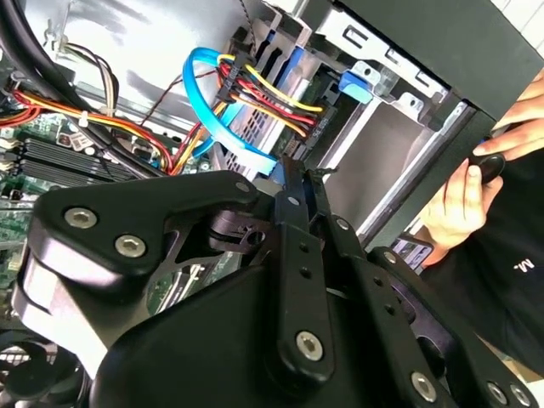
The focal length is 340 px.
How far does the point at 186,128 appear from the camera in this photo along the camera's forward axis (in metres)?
0.317

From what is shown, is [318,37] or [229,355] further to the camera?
[318,37]

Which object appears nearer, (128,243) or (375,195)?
(128,243)

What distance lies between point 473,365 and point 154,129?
29.6cm

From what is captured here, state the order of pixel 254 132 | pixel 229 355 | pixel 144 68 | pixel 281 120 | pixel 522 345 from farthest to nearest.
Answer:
pixel 522 345 > pixel 144 68 > pixel 254 132 > pixel 281 120 > pixel 229 355

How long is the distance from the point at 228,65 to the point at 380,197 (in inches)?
4.63

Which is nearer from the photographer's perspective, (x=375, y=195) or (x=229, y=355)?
(x=229, y=355)

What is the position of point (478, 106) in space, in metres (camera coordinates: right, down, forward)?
(0.110, -0.051, 0.177)

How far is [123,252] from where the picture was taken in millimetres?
68

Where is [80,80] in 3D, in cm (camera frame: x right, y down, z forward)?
(-15.5, -9.9, 27.1)

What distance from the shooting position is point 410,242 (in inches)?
19.97

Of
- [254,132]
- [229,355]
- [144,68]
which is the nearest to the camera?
[229,355]

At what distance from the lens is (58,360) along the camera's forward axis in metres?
0.323

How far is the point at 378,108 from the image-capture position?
0.849 feet

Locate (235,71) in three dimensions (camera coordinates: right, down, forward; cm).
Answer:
(-1.6, -6.0, 15.4)

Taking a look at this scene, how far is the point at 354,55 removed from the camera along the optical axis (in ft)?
0.483

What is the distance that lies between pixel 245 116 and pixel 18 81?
15.0cm

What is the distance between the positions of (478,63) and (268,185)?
0.399 ft

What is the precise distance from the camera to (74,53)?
0.226 metres

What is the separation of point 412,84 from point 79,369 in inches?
14.90

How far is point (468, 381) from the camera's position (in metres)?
0.080

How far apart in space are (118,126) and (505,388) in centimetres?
21.6

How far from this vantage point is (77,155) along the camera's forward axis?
11.13 inches
